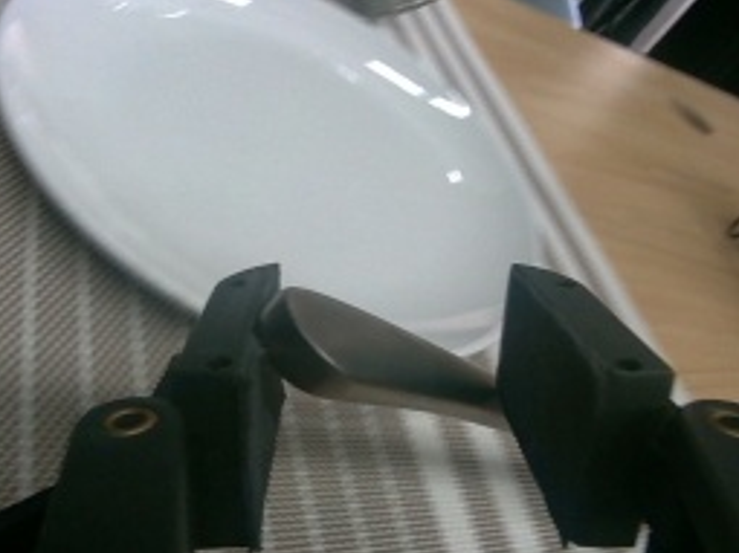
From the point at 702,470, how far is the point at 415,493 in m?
0.118

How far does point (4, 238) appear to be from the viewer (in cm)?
15.9

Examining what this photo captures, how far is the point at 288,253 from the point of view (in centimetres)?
20.3

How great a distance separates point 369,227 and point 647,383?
0.162m

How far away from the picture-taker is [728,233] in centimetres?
42.1

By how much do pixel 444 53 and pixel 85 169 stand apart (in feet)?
0.847

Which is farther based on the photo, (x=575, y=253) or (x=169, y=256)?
(x=575, y=253)

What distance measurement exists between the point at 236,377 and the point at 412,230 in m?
0.174

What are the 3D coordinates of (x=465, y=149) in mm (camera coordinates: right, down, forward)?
(42, -57, 286)

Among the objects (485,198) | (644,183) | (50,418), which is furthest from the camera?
(644,183)

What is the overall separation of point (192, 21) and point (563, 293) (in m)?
0.215

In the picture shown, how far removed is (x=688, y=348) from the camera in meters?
0.300

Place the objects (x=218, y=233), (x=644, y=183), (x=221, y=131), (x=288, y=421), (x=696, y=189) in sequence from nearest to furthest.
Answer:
(x=288, y=421), (x=218, y=233), (x=221, y=131), (x=644, y=183), (x=696, y=189)

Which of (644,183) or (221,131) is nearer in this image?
(221,131)

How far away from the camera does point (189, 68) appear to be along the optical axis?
0.781 feet

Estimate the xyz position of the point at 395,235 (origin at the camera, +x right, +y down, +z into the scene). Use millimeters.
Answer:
(9, -15, 235)

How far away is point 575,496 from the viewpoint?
0.270 feet

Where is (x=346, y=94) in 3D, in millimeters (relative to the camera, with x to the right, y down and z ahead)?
(-11, -81, 282)

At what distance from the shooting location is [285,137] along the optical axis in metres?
0.242

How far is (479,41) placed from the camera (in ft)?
1.386

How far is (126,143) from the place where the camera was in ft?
0.649

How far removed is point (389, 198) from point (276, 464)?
125 mm

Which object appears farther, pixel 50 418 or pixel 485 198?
pixel 485 198
